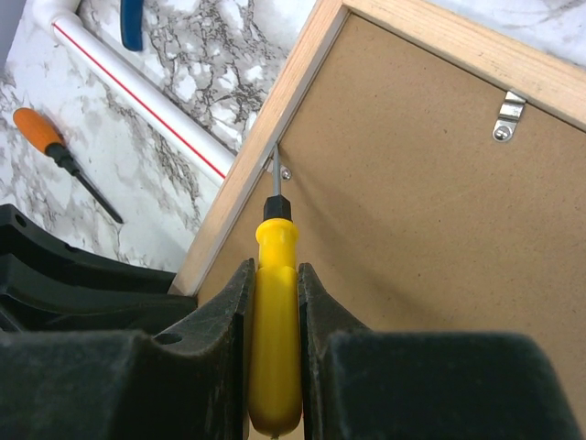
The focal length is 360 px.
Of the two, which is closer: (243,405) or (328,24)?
(243,405)

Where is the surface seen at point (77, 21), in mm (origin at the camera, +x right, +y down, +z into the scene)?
(-211, -194, 343)

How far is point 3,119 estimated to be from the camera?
17.41 inches

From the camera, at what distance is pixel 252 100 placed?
0.872ft

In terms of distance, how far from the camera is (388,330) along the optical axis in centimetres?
18.8

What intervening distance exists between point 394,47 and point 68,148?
1.165 feet

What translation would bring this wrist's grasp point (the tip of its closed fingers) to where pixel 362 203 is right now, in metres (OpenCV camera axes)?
(0.040, -0.029, 0.035)

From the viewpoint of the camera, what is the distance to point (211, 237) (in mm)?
227

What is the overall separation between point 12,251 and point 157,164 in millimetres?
147

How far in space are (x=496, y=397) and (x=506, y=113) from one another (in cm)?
15.0

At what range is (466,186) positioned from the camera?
158 mm

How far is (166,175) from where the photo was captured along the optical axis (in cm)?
30.8

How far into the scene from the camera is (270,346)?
10.7cm

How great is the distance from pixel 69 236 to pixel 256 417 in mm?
364

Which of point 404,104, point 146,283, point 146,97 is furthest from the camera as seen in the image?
point 146,97

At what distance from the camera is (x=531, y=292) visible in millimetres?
149

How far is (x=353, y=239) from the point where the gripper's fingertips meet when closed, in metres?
0.054

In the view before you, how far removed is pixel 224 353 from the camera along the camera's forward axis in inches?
2.55

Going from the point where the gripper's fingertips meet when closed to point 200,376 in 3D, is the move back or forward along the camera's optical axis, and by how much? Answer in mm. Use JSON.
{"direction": "back", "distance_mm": 100}

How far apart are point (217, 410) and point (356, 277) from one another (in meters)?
0.135

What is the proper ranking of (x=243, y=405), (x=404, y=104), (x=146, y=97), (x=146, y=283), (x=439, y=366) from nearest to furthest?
(x=439, y=366) → (x=243, y=405) → (x=404, y=104) → (x=146, y=283) → (x=146, y=97)

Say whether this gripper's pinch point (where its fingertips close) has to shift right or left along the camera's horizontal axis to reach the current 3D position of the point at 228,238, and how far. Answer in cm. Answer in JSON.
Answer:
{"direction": "left", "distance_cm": 3.7}

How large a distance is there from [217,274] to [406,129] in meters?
0.148

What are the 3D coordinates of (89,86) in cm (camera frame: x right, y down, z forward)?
(-20.9, -13.8, 36.0)

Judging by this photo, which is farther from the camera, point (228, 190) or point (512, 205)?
point (228, 190)

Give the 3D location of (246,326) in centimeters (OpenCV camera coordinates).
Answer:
(-1.3, 2.7, 9.3)

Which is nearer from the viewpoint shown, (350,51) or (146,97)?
(350,51)
